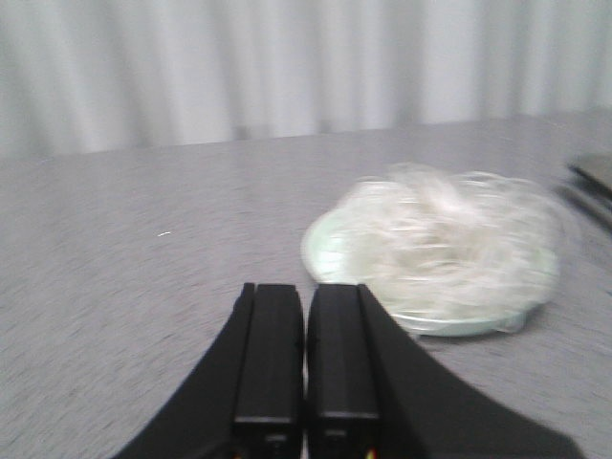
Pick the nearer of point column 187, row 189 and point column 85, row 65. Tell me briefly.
That's point column 187, row 189.
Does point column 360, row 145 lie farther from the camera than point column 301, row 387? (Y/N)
Y
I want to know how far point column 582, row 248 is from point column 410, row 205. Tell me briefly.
Best guess: 16.6 cm.
